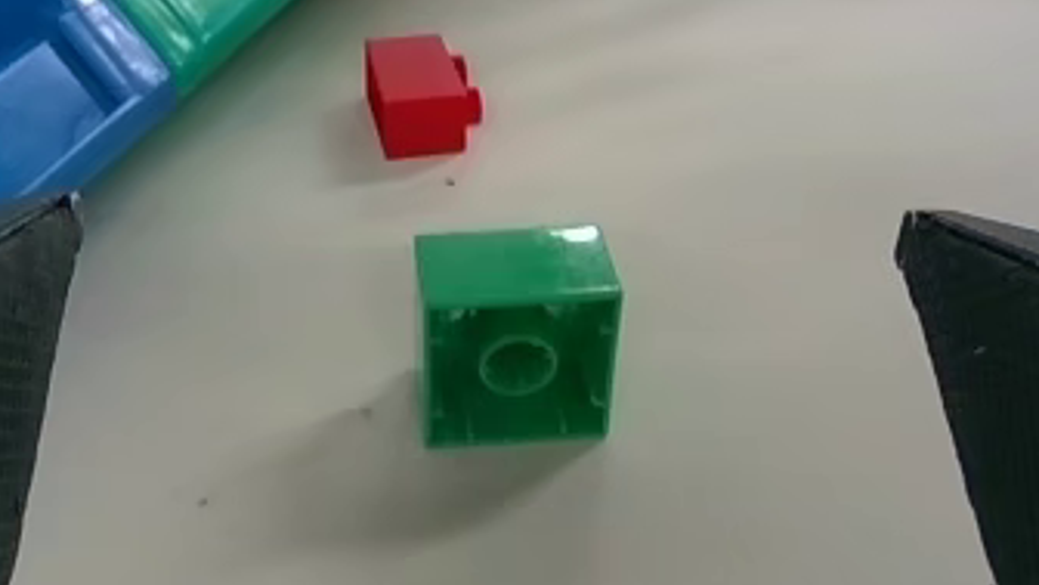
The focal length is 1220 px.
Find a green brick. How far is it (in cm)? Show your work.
Location: (517, 348)
Edges: (515, 230), (526, 440)
Apparent span = √((526 − 515)² + (440 − 230)²) = 210 px
True span ≈ 3.6 cm
Distance = focal length × true span / apparent span = 1220 × 3.6 / 210 = 20.9 cm
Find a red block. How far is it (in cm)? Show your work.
Location: (422, 97)
Edges: (370, 101), (478, 89)
Apparent span = √((478 − 370)² + (101 − 89)²) = 109 px
True span ≈ 2.5 cm
Distance = focal length × true span / apparent span = 1220 × 2.5 / 109 = 28.0 cm
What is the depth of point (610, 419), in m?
0.212
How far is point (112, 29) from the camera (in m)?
0.251
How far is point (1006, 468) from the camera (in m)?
0.085
